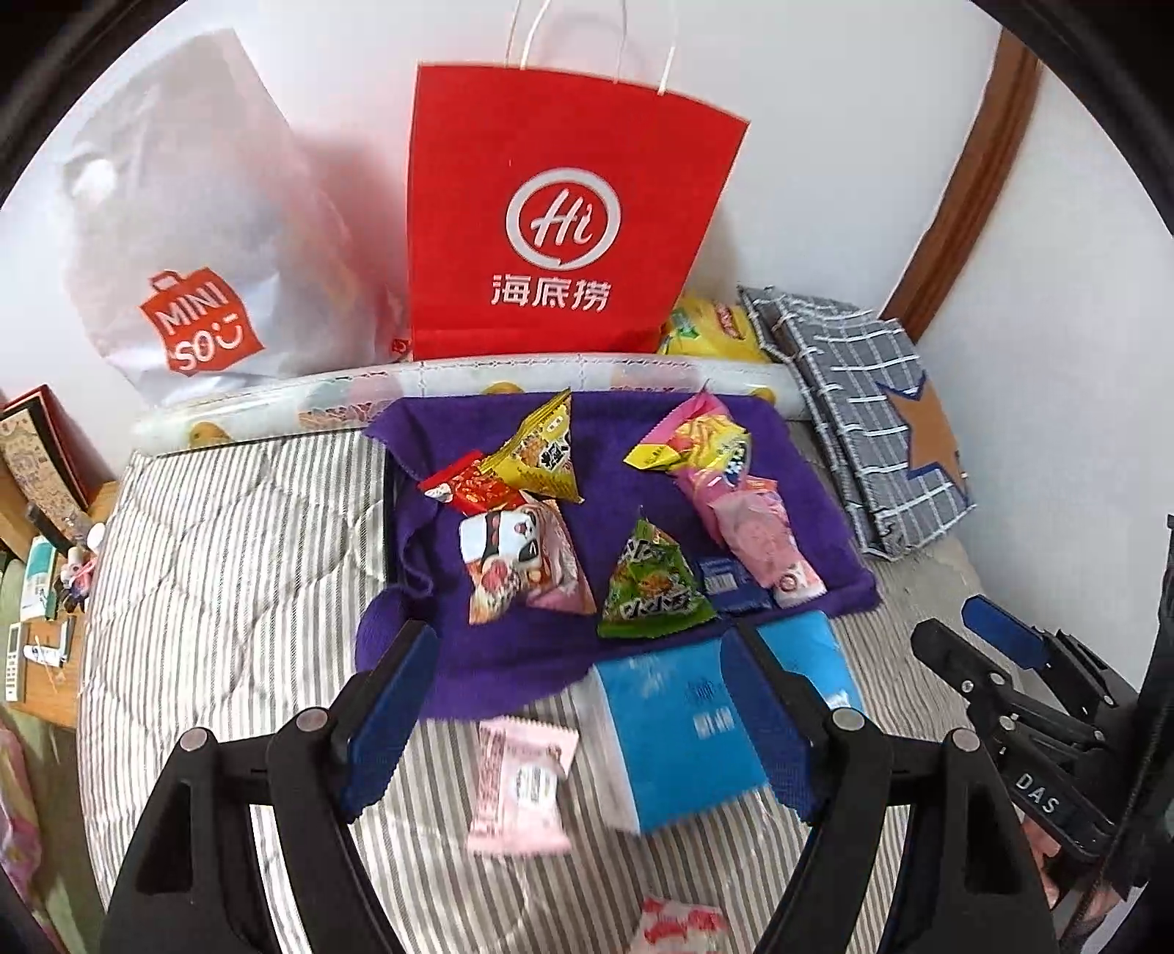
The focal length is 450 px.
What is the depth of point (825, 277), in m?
0.494
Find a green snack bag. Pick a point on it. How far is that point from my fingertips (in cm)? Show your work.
Where the fingertips would meet: pixel (579, 627), depth ≈ 13.1 cm
Green snack bag: pixel (654, 597), depth ≈ 25.3 cm
Forward = object depth - fingertip depth = 25.3 - 13.1 = 12.2 cm
Right of the fingertips ≈ 4.2 cm
Down from the fingertips ≈ 1.5 cm
Distance = sqrt(forward^2 + right^2 + down^2) = sqrt(12.2^2 + 4.2^2 + 1.5^2) = 13.0 cm
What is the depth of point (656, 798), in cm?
17.2
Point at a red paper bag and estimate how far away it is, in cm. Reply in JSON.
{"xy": [564, 197], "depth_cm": 26.4}
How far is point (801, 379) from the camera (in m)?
0.414
